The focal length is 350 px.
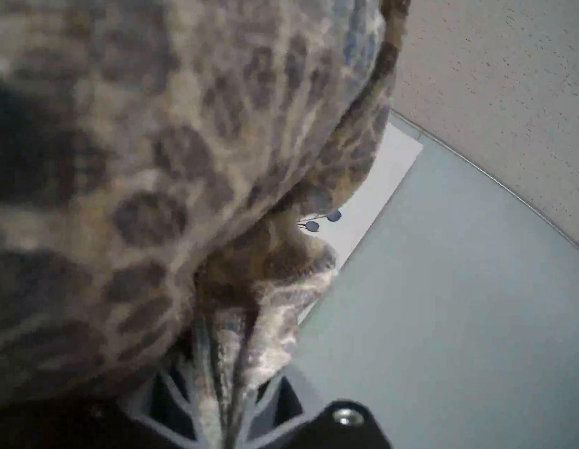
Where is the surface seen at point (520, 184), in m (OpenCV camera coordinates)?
(0.948, -0.169, 1.450)

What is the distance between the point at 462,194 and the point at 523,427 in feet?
2.659

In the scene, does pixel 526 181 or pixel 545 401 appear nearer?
pixel 545 401

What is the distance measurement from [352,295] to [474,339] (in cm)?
40.4

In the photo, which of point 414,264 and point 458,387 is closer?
point 458,387

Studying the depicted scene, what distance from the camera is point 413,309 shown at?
104.5 centimetres

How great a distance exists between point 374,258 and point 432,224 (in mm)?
285

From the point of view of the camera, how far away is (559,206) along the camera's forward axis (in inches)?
55.11

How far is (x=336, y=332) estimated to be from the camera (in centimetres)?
94.5

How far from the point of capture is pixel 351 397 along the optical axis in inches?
34.13

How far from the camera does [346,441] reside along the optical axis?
0.229 ft

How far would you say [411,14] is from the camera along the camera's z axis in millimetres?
1287

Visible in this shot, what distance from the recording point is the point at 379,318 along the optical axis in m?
1.001

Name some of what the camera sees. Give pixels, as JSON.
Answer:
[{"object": "cushion", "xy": [66, 119]}]

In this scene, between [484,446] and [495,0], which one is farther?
[495,0]

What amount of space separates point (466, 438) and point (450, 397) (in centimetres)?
12.1

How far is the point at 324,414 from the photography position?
0.259ft

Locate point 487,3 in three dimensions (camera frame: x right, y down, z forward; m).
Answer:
(0.685, -0.743, 1.129)
